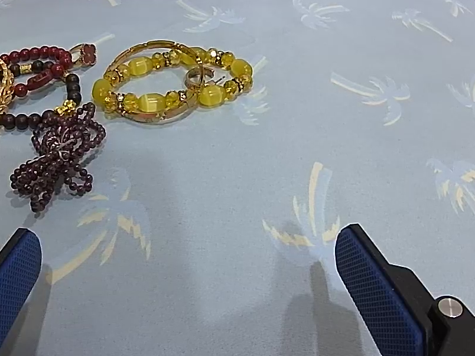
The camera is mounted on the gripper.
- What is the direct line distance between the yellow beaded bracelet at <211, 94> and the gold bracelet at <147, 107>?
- About 3.3 cm.
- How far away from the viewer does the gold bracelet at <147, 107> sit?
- About 18.1 cm.
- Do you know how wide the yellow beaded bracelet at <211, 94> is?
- About 3.7 cm.
